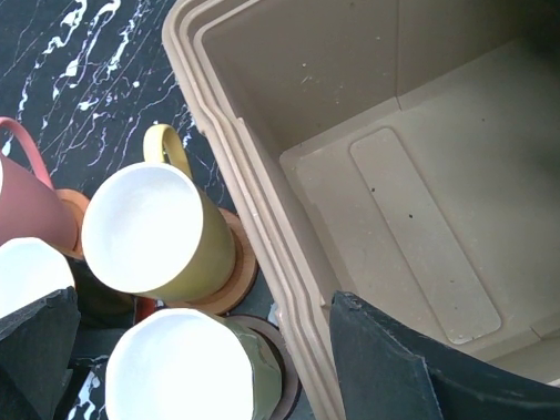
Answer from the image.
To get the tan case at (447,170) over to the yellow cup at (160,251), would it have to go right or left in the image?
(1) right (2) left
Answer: 2
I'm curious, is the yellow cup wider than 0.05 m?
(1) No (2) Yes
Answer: 2
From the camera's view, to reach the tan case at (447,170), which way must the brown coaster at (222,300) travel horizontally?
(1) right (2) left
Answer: 1
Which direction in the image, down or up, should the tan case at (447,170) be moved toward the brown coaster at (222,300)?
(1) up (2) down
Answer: 2
